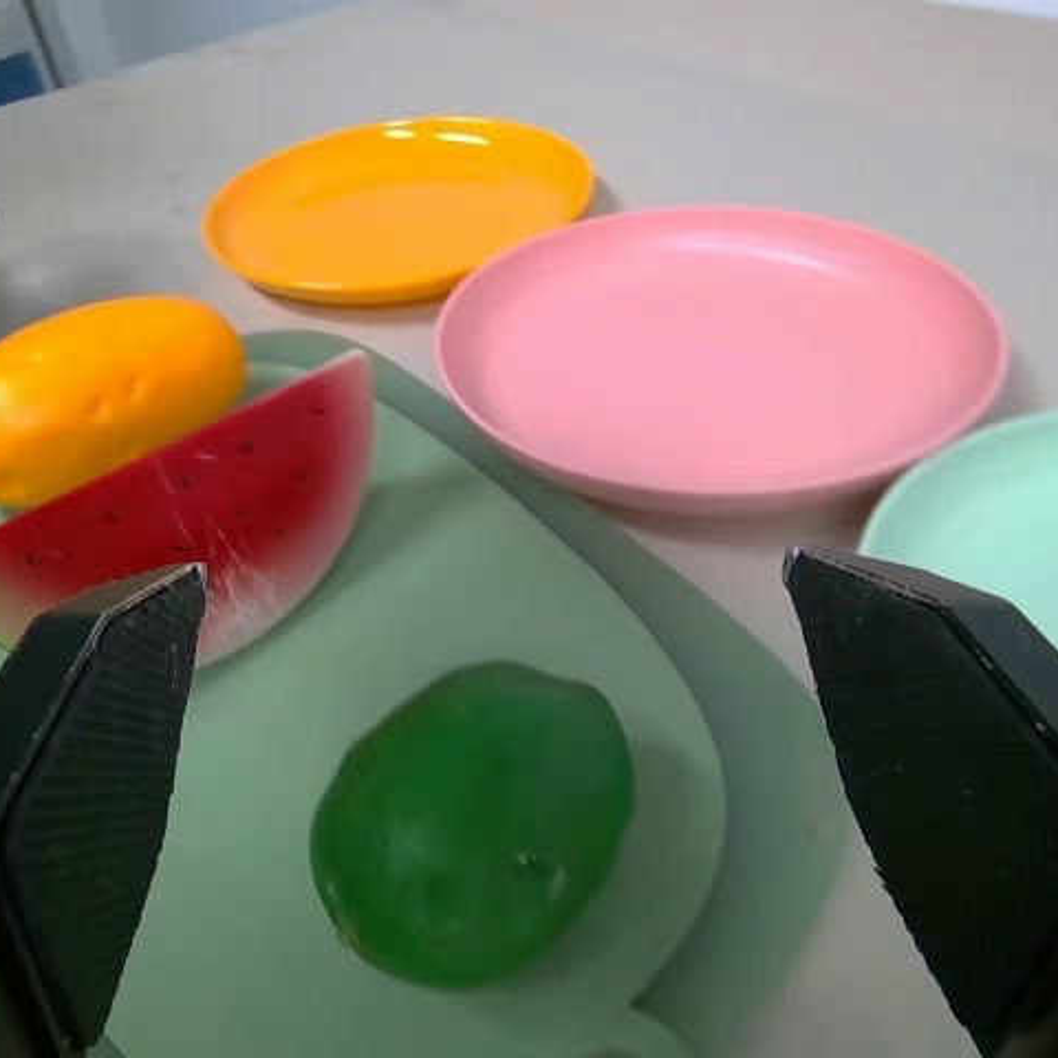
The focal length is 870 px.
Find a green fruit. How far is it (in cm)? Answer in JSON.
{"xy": [470, 821], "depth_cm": 15.6}
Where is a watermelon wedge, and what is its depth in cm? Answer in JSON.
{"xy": [250, 497], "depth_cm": 24.5}
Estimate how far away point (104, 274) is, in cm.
44.9
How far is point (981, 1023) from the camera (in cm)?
6.7
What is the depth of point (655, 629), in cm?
23.8
